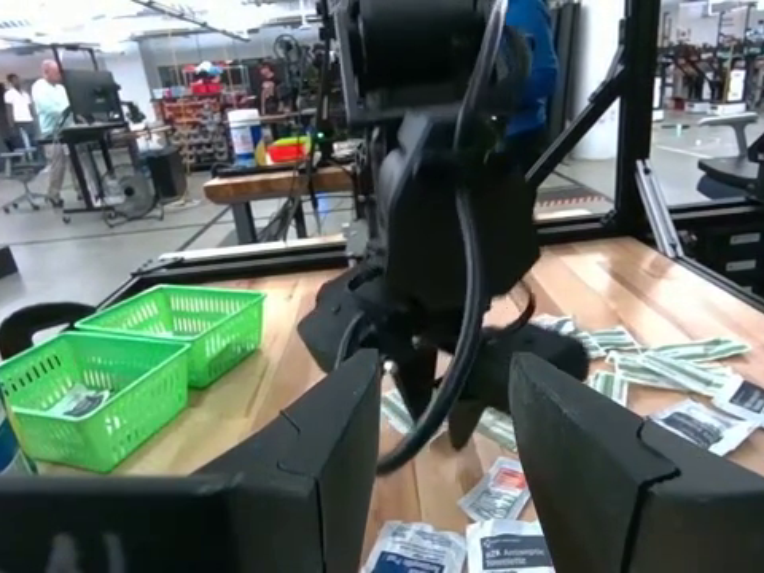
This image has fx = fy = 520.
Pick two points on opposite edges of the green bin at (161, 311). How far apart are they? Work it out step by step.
Physical size ≈ 17.0 cm
Opposite edges: (80, 329), (261, 341)
Size in the image = √((261 − 80)² + (341 − 329)²) = 181 px
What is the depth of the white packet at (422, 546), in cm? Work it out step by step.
Physical size ≈ 5.3 cm
Opposite edges: (373, 546), (465, 546)
Size in the image = 465 − 373 = 92 px
Distance from the camera = focal length × physical size ÷ size in the image = 520 × 5.3 ÷ 92 = 30.0 cm
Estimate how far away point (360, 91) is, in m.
0.24
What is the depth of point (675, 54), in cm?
424.5
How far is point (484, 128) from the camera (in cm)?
18.9
